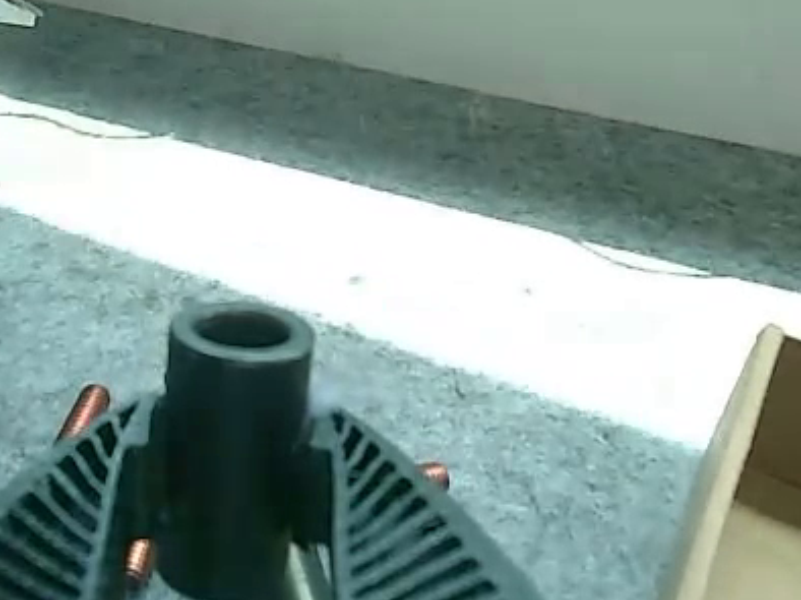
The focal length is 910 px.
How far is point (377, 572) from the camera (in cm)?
9.1
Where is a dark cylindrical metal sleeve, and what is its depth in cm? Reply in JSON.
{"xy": [232, 413], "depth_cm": 11.7}
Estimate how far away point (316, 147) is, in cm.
42.3
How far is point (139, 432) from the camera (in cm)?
11.6
